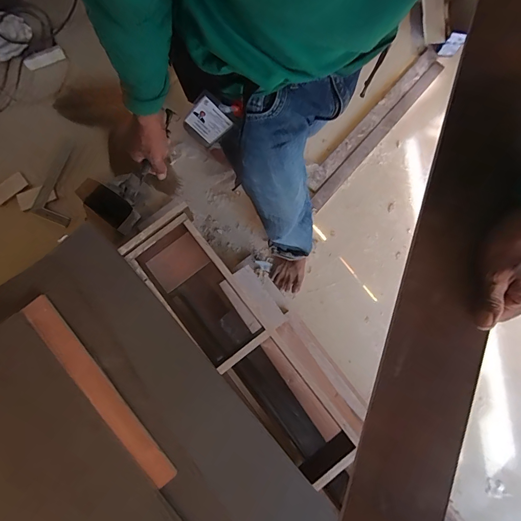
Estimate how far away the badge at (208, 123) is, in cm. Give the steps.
Edges: (229, 106), (201, 143)
Physical span ≈ 7.4 cm
Span in the image = √((229 - 201)² + (143 - 106)²) = 46 px
Focal length ≈ 340 px
Distance = focal length × physical span / span in the image = 340 × 7.4 / 46 = 54.7 cm
